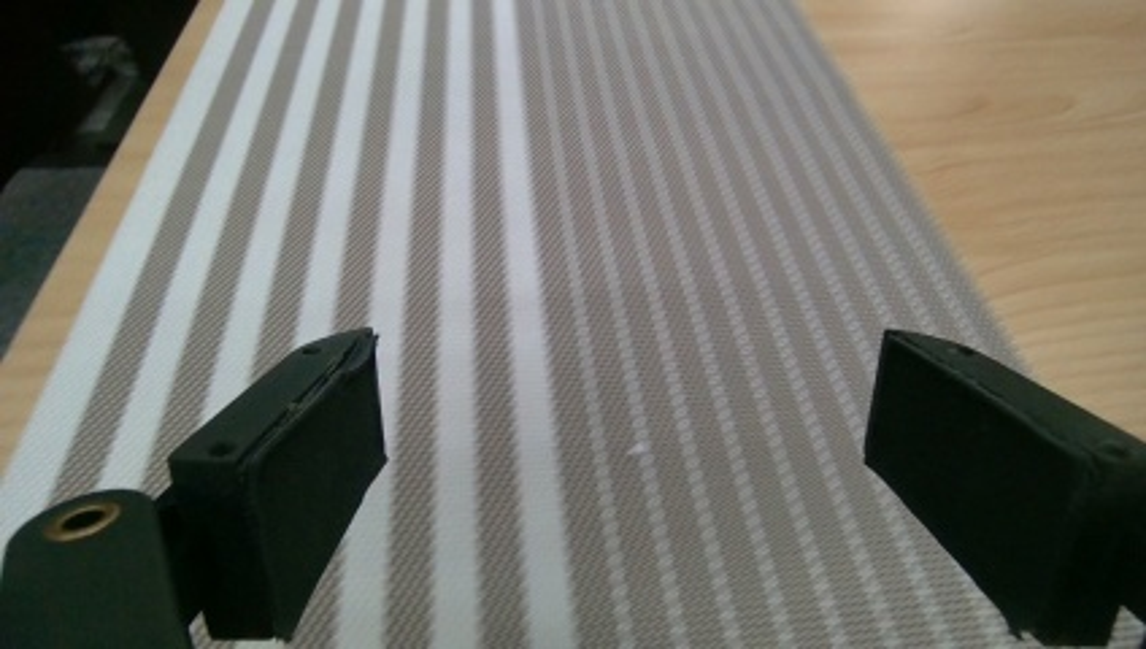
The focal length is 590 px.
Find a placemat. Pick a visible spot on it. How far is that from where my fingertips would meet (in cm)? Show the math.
Where the fingertips would meet: pixel (623, 363), depth ≈ 11.4 cm
Placemat: pixel (574, 187), depth ≈ 22.8 cm
Forward = object depth − fingertip depth = 22.8 − 11.4 = 11.4 cm
Right of the fingertips ≈ -0.9 cm
Down from the fingertips ≈ -6.1 cm
Distance = √(forward² + right² + down²) = √(11.4² + (-0.9)² + (-6.1)²) = 13.0 cm
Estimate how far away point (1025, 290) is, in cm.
20.5
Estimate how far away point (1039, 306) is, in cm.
20.1
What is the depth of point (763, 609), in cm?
14.4
